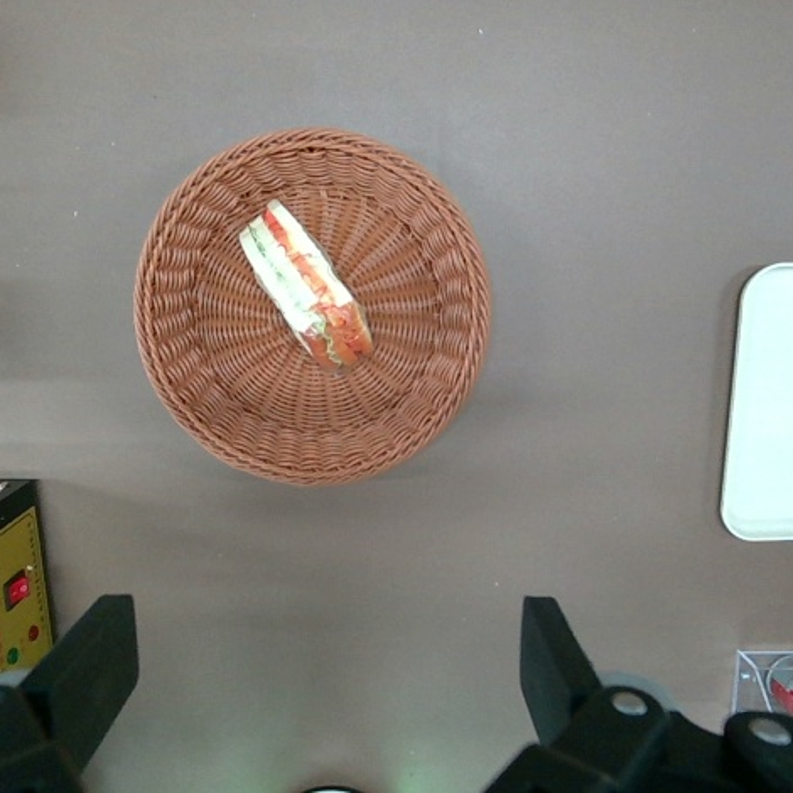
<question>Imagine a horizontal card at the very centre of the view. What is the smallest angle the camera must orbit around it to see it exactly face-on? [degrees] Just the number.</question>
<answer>12</answer>
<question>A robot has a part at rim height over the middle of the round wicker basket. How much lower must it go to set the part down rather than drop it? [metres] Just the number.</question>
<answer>0.04</answer>
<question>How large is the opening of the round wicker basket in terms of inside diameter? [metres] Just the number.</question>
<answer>0.27</answer>
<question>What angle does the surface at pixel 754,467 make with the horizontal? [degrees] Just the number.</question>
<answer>0</answer>
